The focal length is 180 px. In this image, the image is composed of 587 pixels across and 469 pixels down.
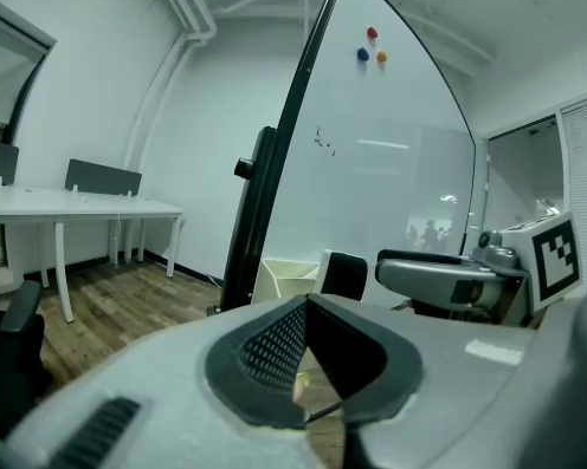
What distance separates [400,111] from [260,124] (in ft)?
5.381

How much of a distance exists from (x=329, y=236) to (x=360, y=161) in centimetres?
14.4

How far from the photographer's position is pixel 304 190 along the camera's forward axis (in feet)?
0.812

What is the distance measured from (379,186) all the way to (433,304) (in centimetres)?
26.0

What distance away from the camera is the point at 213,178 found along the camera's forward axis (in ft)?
5.597

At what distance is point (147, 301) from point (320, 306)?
70.81 inches

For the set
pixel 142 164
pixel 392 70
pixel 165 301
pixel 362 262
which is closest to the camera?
pixel 362 262

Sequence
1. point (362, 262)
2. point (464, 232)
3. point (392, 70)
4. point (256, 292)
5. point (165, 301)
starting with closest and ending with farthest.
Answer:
1. point (362, 262)
2. point (256, 292)
3. point (392, 70)
4. point (464, 232)
5. point (165, 301)

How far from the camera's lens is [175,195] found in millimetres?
1739

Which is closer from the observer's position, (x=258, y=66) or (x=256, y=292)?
(x=256, y=292)

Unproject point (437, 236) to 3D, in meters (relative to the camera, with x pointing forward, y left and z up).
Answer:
(0.548, -0.524, -0.022)

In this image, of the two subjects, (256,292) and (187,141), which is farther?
(187,141)

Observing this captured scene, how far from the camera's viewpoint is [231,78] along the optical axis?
4.893 feet

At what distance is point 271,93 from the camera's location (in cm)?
152.4

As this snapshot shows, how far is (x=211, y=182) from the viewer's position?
67.46 inches

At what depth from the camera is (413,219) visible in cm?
42.0

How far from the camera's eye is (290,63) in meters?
1.444

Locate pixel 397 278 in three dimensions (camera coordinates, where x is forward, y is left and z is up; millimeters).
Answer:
(138, -87, -39)

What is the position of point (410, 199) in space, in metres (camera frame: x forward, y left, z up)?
(0.390, -0.291, 0.083)

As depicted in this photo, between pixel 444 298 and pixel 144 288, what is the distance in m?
2.021

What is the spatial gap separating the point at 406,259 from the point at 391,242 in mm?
263

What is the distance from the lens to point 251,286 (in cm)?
24.4

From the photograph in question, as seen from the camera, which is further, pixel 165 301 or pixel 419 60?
pixel 165 301
